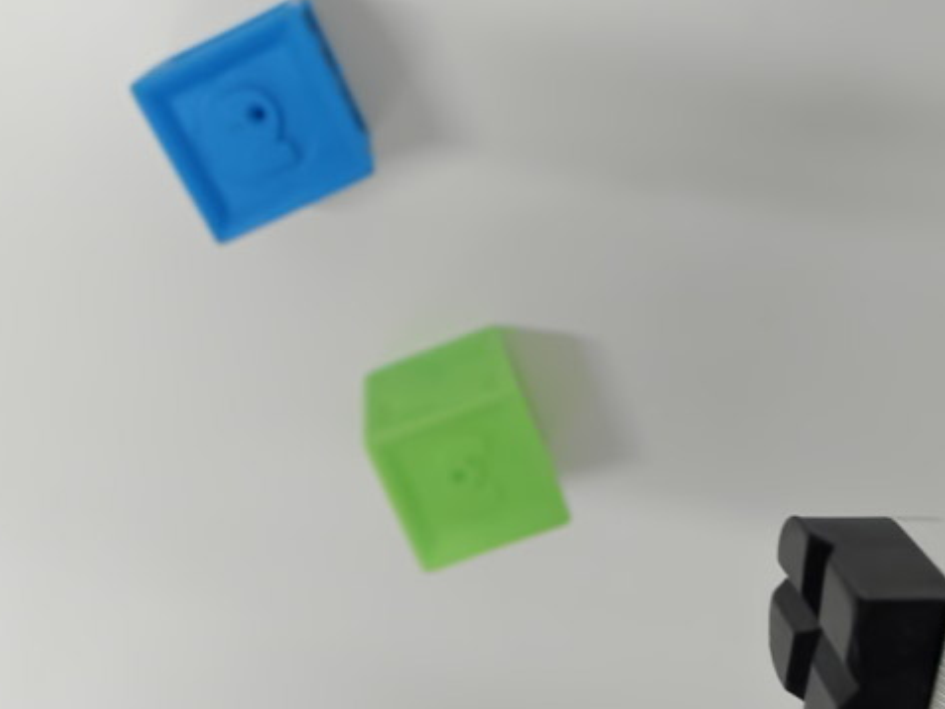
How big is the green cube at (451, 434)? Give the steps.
Physical size ≈ 7.2 cm
Endpoints: (422, 354), (493, 546)
Size in pixels = sqrt((493 - 422)^2 + (546 - 354)^2) = 205 px
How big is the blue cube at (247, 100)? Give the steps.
Physical size ≈ 5.4 cm
Endpoints: (216, 36), (298, 206)
Size in pixels = sqrt((298 - 216)^2 + (206 - 36)^2) = 189 px
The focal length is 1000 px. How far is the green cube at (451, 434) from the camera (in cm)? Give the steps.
Distance = focal length * physical size / size in pixels = 1000 * 7.2 / 205 = 35.1 cm
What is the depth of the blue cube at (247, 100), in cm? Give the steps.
Distance = focal length * physical size / size in pixels = 1000 * 5.4 / 189 = 28.6 cm
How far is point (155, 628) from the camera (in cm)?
41.0
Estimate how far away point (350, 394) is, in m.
0.379
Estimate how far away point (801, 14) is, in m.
0.337
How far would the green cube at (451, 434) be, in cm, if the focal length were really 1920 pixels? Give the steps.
Distance = focal length * physical size / size in pixels = 1920 * 7.2 / 205 = 67.4 cm
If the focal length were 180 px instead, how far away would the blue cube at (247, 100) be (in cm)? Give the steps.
Distance = focal length * physical size / size in pixels = 180 * 5.4 / 189 = 5.1 cm
